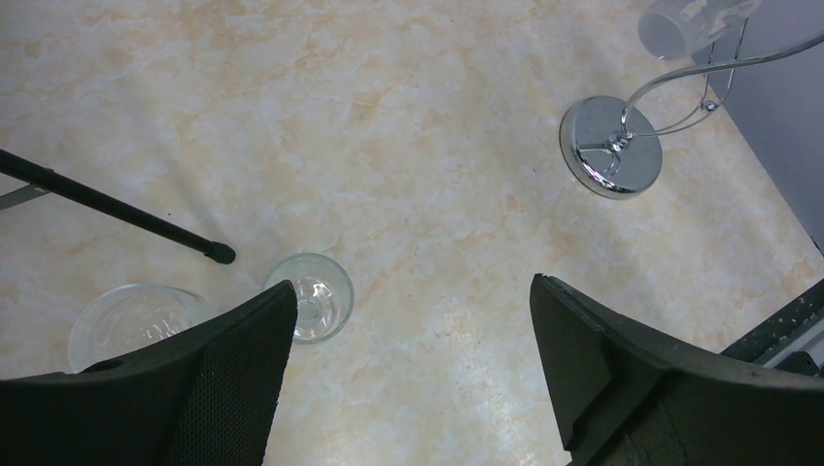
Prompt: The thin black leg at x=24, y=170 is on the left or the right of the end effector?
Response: left

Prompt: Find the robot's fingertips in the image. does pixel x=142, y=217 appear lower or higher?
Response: higher

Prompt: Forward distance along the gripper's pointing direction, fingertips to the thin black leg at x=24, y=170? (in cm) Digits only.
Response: 11.1

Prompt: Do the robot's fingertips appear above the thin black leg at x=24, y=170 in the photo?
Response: no

